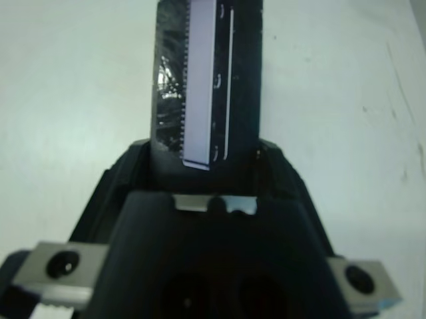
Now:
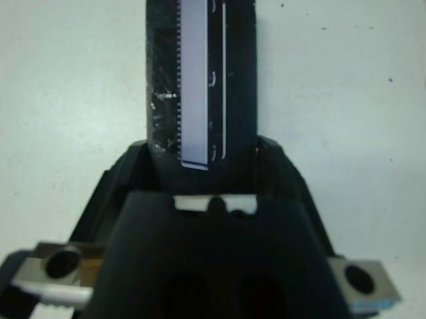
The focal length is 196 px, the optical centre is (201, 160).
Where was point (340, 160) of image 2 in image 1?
[322, 166]
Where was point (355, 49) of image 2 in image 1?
[334, 80]
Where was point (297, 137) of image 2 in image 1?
[285, 141]
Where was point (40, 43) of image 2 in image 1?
[73, 30]
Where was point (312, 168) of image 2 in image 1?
[298, 169]
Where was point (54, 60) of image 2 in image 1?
[82, 44]
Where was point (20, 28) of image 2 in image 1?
[58, 15]
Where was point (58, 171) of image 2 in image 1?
[62, 136]
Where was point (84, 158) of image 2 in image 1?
[91, 128]
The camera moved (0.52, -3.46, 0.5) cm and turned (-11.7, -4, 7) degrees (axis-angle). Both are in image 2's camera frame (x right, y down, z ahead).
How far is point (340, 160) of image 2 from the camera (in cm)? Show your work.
In image 1: (322, 166)
Lens distortion: small
With the camera's turn undone = (322, 166) rotated by (11.7, 4, -7) degrees = (342, 108)
Parallax in y = 108 − 160 = -52 px
Pixels from centre = 108 − 160 = -52 px
Depth = (focal length × move down − pixels from centre × move ahead) ÷ parallax = (196 × (-3.46) − (-52) × 0.5) ÷ (-52) = (-678.16 − (-26)) ÷ (-52) = -652.16 ÷ (-52) = 12.5 cm
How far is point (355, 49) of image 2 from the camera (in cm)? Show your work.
In image 1: (334, 80)
Lens distortion: small
With the camera's turn undone = (334, 80) rotated by (11.7, 4, -7) degrees = (359, 1)
Parallax in y = 1 − 49 = -48 px
Pixels from centre = 1 − 160 = -159 px
Depth = (focal length × move down − pixels from centre × move ahead) ÷ parallax = (196 × (-3.46) − (-159) × 0.5) ÷ (-48) = (-678.16 − (-79.5)) ÷ (-48) = -598.66 ÷ (-48) = 12.5 cm
